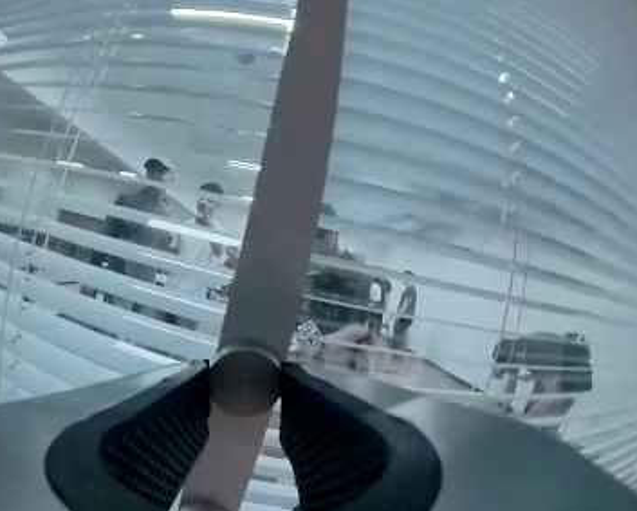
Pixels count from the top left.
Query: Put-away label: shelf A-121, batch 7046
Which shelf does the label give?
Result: A-121
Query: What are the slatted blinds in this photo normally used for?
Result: Controlling light and privacy
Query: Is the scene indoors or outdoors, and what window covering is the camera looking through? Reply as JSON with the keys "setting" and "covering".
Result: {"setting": "indoors", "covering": "horizontal slatted blinds"}
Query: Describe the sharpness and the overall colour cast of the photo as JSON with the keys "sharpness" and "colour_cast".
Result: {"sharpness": "soft and somewhat blurry", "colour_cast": "cool bluish-grey"}
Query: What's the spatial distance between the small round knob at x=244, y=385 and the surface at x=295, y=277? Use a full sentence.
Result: The small round knob at x=244, y=385 and the surface at x=295, y=277 sit about 4.8 centimetres from each other.
